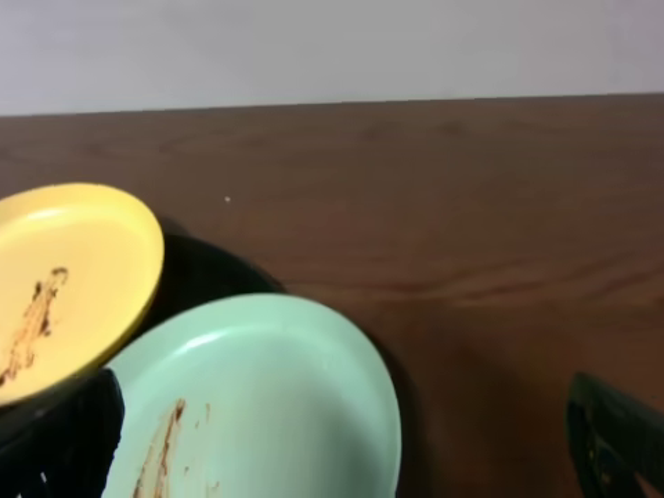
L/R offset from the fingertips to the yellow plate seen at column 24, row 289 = left 9.2 inches
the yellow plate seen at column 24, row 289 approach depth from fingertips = 8.4 inches
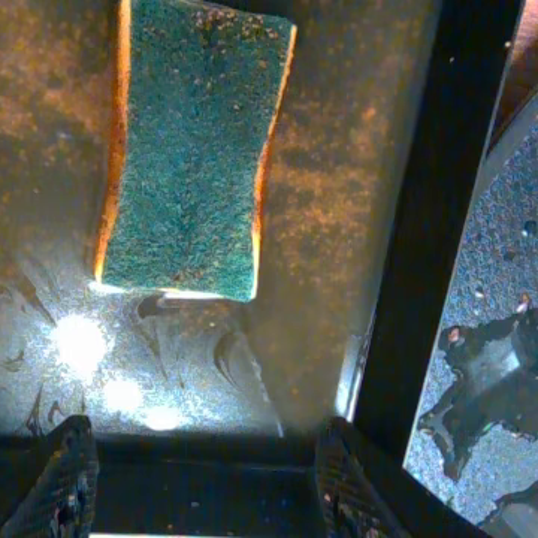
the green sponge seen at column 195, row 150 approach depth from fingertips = 3.1 inches
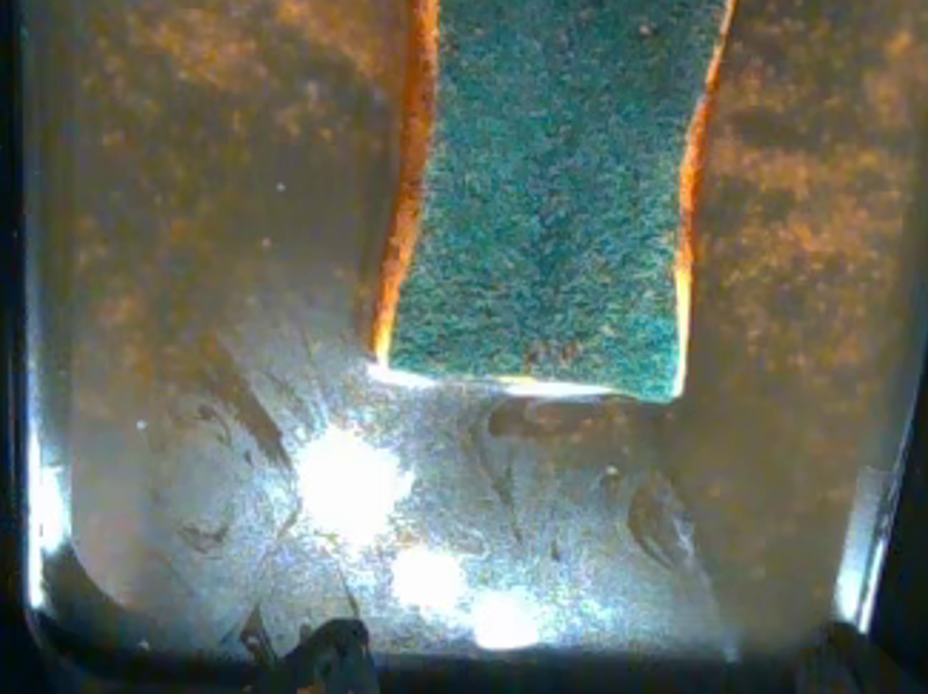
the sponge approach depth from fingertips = 3.1 inches
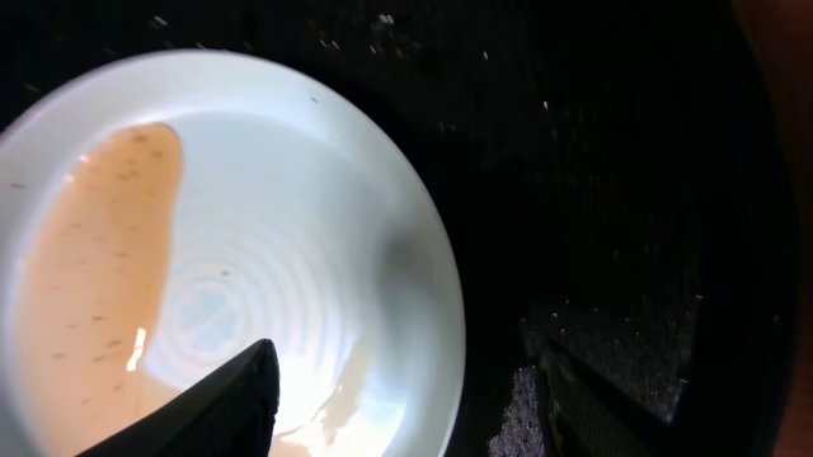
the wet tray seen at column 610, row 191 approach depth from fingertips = 2.5 inches
